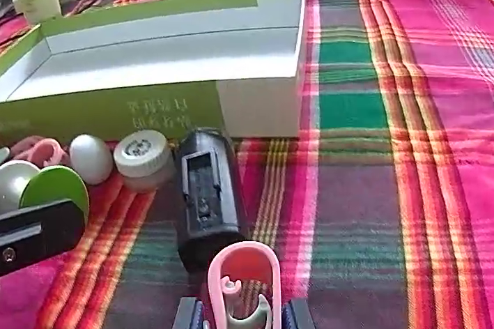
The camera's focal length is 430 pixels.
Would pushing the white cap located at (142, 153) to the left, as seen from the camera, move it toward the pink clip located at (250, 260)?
no

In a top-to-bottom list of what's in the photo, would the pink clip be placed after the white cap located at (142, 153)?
yes

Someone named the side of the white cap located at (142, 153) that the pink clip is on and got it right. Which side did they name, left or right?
right

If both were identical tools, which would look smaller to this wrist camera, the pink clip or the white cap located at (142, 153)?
the white cap

